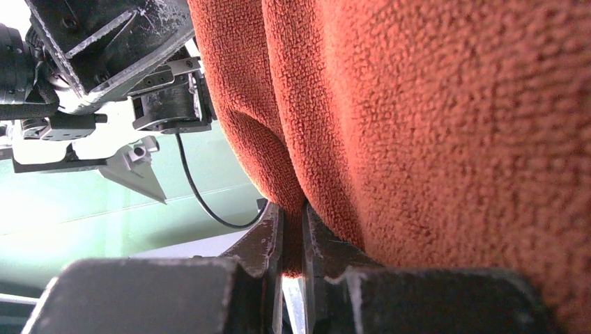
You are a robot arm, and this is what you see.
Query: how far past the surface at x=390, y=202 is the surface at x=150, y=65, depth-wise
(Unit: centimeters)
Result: 6.6 cm
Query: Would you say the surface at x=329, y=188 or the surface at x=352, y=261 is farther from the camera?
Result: the surface at x=329, y=188
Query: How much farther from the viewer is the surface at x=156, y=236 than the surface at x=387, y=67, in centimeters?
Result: 193.6 cm
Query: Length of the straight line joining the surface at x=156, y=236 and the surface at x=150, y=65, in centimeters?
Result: 212.2 cm
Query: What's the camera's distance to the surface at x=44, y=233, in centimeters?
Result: 175.5 cm
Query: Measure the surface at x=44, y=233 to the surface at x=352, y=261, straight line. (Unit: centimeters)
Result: 229.0 cm
